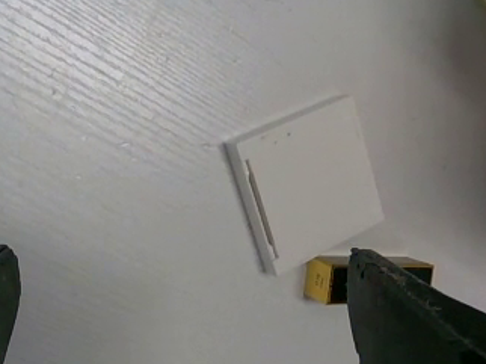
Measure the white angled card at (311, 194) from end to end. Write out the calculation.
True size: about 7.8 cm
Endpoints: (286, 116), (329, 250)
Size in the image = sqrt((329 - 286)^2 + (250 - 116)^2) = 141 px
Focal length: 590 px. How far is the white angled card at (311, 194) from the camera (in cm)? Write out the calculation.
Depth = focal length * true size / size in the image = 590 * 7.8 / 141 = 32.6 cm
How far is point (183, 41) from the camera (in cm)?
28.9
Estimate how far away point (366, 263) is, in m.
0.133
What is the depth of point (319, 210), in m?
0.321
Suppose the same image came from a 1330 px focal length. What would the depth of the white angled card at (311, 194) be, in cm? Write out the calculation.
Depth = focal length * true size / size in the image = 1330 * 7.8 / 141 = 73.6 cm
